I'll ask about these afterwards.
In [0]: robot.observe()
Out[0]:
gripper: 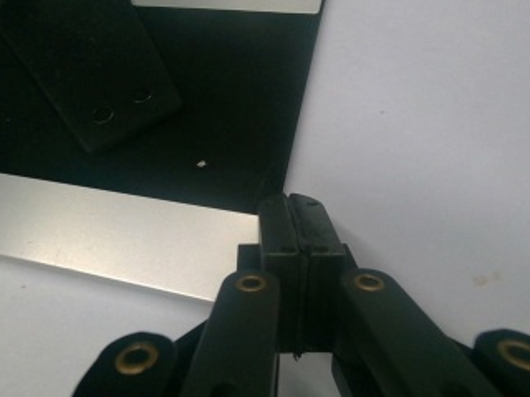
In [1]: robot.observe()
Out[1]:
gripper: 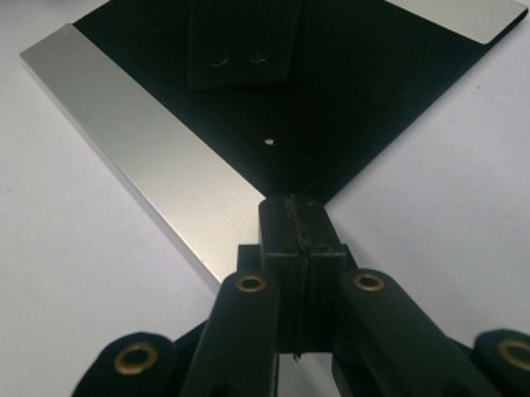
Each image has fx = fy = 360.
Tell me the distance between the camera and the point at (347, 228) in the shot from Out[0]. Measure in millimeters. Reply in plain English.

The camera is 114 millimeters from the point at (347, 228) in the shot from Out[0].

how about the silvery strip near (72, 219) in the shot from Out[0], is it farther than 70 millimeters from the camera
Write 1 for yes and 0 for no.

1

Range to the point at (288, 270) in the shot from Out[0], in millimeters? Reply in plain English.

It's about 75 millimeters away.

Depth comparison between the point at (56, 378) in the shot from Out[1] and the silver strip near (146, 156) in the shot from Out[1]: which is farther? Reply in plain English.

the silver strip near (146, 156) in the shot from Out[1]

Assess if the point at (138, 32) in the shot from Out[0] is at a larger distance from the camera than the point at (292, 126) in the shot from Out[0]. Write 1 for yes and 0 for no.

1

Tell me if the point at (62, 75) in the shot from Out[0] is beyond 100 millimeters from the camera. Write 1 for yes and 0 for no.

1

